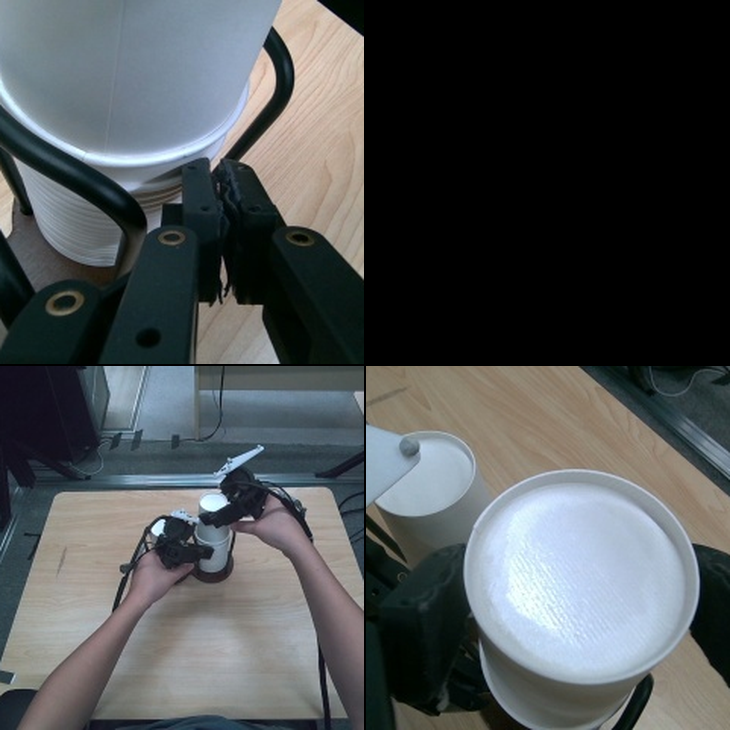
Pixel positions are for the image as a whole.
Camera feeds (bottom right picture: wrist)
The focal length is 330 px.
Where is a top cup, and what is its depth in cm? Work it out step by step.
Pixel: (583, 578)
Edges: (477, 619), (696, 574)
Size in the image = √((696 - 477)² + (619 - 574)²) = 224 px
Physical size ≈ 5.5 cm
Distance = focal length × physical size / size in the image = 330 × 5.5 / 224 = 8.1 cm
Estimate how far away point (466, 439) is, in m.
0.371
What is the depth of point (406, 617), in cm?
6.6
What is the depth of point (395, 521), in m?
0.159
